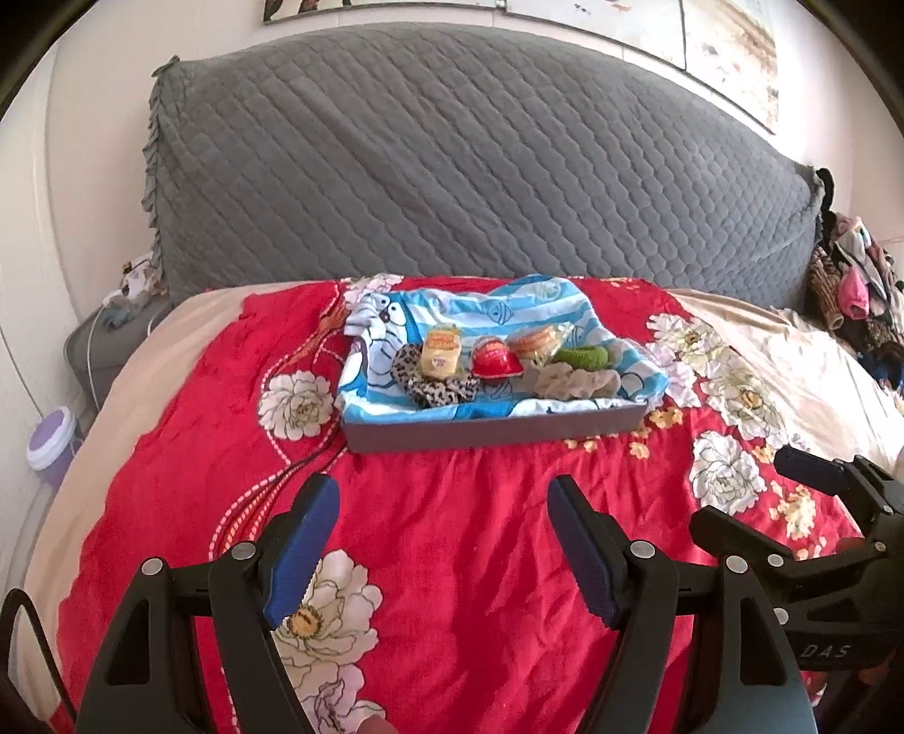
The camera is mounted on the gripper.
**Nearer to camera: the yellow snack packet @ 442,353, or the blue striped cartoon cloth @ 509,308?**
the yellow snack packet

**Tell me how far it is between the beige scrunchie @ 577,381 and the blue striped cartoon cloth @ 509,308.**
around 18.1 centimetres

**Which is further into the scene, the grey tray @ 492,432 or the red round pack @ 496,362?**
the red round pack

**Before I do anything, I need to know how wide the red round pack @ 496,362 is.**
around 5.1 centimetres

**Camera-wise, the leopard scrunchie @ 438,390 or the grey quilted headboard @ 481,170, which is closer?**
the leopard scrunchie

